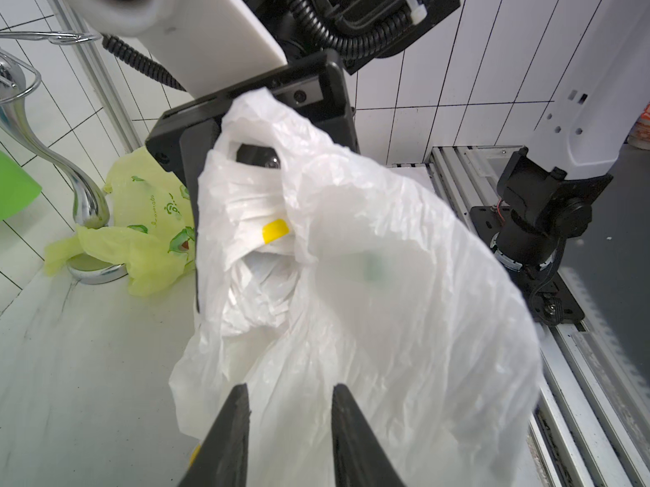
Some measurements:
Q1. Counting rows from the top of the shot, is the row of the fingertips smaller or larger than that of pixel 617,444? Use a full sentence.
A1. The row number is smaller for the fingertips.

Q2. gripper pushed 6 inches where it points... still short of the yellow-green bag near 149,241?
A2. Yes.

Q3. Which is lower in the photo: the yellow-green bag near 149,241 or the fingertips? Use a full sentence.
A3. The fingertips are lower in the photo.

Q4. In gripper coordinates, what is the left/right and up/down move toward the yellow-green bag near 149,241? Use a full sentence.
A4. Aligning the claw with the yellow-green bag near 149,241 in the tool frame takes 18.4 centimeters left and 8.8 centimeters down.

